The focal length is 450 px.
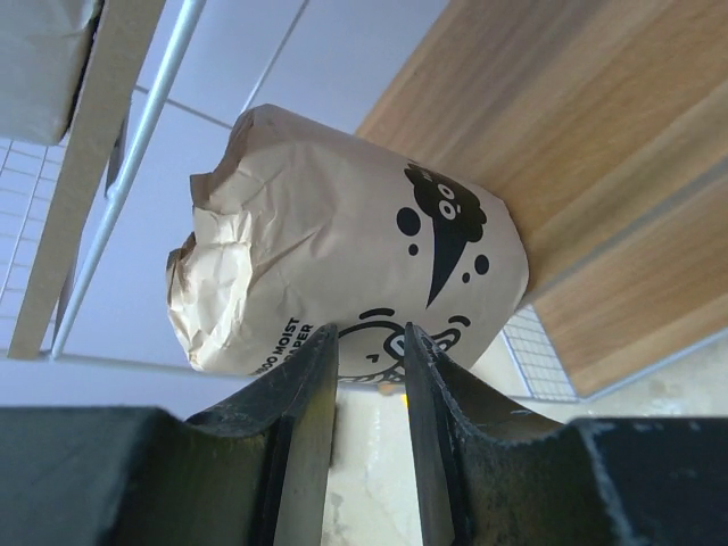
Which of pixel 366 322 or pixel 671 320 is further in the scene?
pixel 671 320

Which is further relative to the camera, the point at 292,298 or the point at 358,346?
the point at 358,346

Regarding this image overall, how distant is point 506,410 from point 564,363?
0.374 metres

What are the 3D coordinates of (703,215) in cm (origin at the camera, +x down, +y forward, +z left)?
(-5.1, 34.9, -26.1)

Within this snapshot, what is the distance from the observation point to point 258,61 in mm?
337

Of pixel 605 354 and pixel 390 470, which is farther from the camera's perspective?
pixel 390 470

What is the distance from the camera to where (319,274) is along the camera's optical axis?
0.139 m

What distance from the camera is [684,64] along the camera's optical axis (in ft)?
0.507

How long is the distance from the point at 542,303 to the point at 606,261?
0.073m

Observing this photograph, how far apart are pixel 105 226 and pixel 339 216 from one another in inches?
2.60

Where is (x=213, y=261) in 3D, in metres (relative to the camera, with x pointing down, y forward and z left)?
(-0.006, 0.136, 0.049)

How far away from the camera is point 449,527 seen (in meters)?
0.070

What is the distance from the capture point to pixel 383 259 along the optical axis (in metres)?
0.150

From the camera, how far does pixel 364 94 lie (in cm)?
34.6

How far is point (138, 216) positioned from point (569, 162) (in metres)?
0.437

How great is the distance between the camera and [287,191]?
0.451 ft

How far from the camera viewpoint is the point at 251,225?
13.1 centimetres

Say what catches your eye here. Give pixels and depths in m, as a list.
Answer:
- shelf [592,149]: 0.177 m
- shelved tan roll [342,262]: 0.142 m
